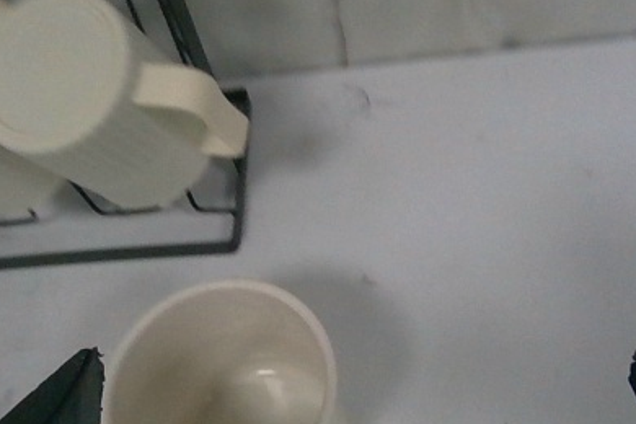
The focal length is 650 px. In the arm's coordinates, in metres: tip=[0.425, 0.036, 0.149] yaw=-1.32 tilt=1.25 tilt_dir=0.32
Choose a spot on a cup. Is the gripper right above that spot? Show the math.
Cup: pixel (224, 406)
Going straight down, the gripper lands: below the picture
Offset right in the picture ≈ -0.082 m
Offset up in the picture ≈ 0.092 m
Picture right, in the arm's axes = (cos(yaw), sin(yaw)) = (cos(-1.32), sin(-1.32)) = (0.248, -0.969)
Picture up, in the arm's axes = (-sin(yaw), cos(yaw)) = (0.969, 0.248)
Move = offset right * picture right + offset up * picture up = -0.082 * (0.248, -0.969) + 0.092 * (0.969, 0.248) = (0.069, 0.102) m
New position = tip + move = (0.425, 0.036) + (0.069, 0.102) = (0.494, 0.138) m
Length of the move = sqrt(0.069^2 + 0.102^2) = 0.123 m
Lined up (within 0.02 m)? 0.123 >= 0.02, so no
